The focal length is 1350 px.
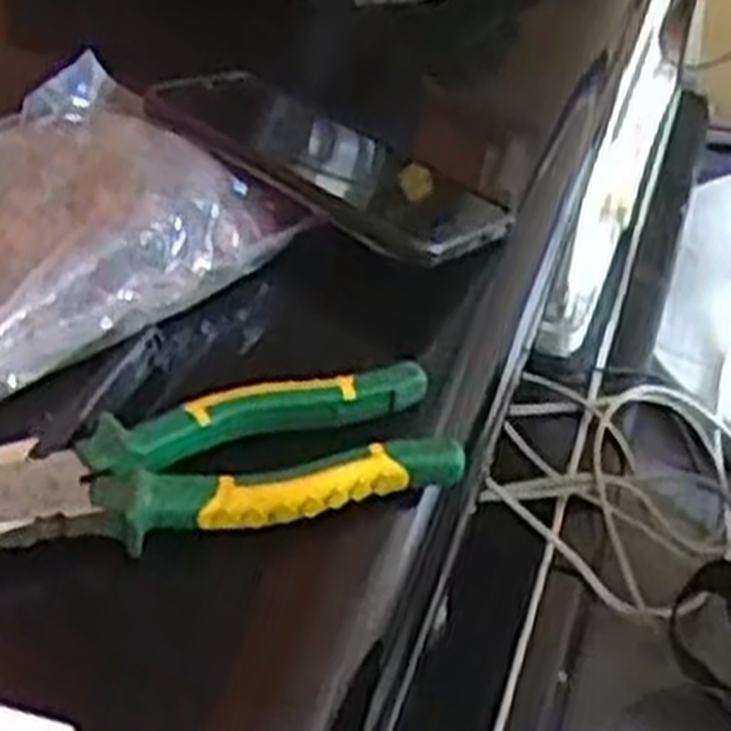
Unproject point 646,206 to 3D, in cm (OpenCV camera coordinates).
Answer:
(25.9, -14.7, 126.2)

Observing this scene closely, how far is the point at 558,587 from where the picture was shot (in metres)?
0.872

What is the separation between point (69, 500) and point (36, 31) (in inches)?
17.26

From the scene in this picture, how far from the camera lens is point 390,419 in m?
0.507

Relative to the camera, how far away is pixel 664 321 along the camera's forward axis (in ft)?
3.495

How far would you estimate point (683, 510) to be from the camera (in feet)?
3.154

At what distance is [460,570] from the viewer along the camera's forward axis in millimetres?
865

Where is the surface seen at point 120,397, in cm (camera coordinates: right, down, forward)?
(-9.3, 1.2, 51.0)

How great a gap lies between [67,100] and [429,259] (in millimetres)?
204

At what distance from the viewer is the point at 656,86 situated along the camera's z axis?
1213mm

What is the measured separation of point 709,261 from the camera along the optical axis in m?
1.114

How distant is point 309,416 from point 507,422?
0.449 m

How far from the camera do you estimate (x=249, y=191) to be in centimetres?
56.3

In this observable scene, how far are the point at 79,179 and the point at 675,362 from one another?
0.636 metres

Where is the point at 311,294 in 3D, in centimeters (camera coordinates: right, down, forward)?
(-2.4, -3.2, 59.7)

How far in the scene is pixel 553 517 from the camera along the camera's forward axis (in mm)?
897
